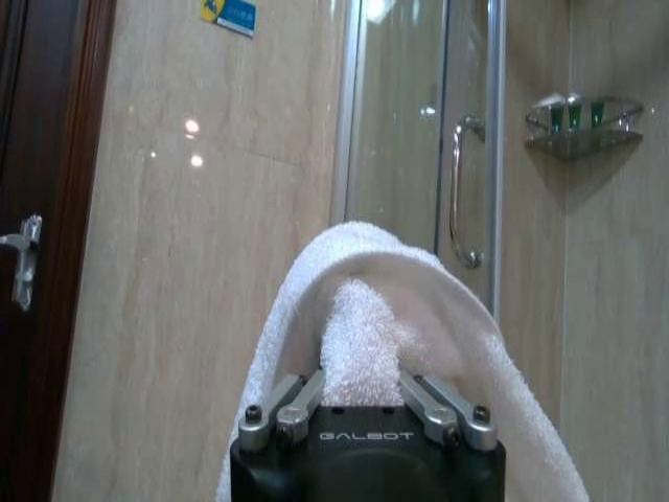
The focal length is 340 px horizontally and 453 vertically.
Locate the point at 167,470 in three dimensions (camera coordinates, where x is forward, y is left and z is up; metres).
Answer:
(0.690, 0.352, -0.326)

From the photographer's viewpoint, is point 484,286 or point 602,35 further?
point 602,35

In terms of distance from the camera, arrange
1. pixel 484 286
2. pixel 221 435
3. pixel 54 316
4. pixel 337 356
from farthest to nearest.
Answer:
1. pixel 221 435
2. pixel 54 316
3. pixel 484 286
4. pixel 337 356

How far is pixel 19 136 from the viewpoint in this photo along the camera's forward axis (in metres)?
0.706

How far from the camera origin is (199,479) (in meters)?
0.710

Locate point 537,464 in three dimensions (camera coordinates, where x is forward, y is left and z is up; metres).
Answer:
(0.163, -0.095, -0.075)

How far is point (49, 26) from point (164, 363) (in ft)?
1.987

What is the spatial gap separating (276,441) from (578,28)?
154.5 centimetres

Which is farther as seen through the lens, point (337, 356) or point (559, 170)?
point (559, 170)

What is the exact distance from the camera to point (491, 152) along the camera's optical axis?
457 millimetres

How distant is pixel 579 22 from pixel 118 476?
169.1 centimetres

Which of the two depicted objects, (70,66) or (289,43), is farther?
(289,43)

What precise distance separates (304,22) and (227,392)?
0.689 metres

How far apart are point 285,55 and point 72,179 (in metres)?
0.493

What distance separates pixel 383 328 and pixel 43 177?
864 millimetres

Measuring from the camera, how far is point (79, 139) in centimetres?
64.8

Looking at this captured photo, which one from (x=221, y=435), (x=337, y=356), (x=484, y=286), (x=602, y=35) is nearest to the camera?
(x=337, y=356)

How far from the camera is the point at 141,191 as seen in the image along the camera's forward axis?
69.6 cm

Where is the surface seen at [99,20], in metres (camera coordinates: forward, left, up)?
(0.676, 0.482, 0.357)

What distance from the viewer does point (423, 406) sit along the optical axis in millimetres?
134

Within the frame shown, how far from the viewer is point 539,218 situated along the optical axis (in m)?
1.122

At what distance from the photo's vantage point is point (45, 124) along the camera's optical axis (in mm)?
723

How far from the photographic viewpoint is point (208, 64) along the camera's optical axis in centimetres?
75.7
